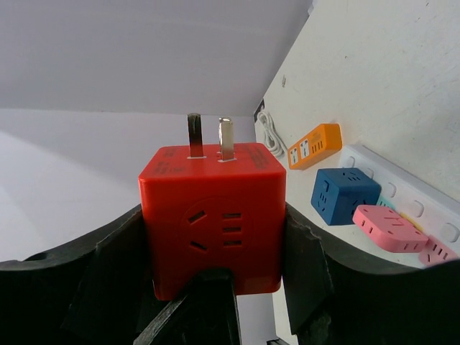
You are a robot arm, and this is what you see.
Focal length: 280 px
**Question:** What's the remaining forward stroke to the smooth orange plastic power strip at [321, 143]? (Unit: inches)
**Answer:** around 10.9 inches

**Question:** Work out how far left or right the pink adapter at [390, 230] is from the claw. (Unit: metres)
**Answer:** right by 0.169 metres

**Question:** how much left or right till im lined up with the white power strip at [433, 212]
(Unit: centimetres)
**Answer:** right by 21.3 centimetres

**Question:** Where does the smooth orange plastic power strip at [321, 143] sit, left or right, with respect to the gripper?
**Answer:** right

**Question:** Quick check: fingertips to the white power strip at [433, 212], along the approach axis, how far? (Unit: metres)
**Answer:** around 0.071 metres

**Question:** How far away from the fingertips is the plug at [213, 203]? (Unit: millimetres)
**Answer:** around 39 millimetres

